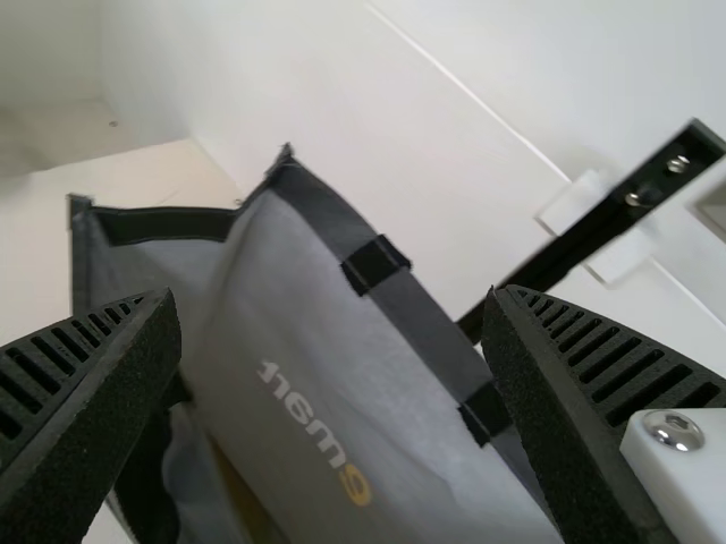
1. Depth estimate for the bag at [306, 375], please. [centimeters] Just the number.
35.0
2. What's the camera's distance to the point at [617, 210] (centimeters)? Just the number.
42.4
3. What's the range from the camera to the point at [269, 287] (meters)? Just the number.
0.329
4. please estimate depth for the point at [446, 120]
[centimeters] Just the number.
50.3
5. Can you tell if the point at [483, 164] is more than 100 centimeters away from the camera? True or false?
False
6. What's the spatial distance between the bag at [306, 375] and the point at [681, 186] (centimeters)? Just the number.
36.3
